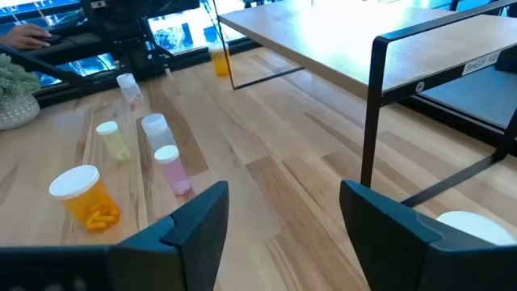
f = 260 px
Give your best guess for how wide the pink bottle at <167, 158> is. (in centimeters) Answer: approx. 2.3 cm
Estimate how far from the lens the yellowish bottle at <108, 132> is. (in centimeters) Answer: approx. 36.1 cm
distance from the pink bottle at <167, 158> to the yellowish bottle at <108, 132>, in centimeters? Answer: approx. 13.6 cm
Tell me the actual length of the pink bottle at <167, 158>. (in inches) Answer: approx. 2.5 in
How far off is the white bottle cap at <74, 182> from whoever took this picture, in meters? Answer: approx. 0.265 m
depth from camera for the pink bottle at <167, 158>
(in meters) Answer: approx. 0.288 m
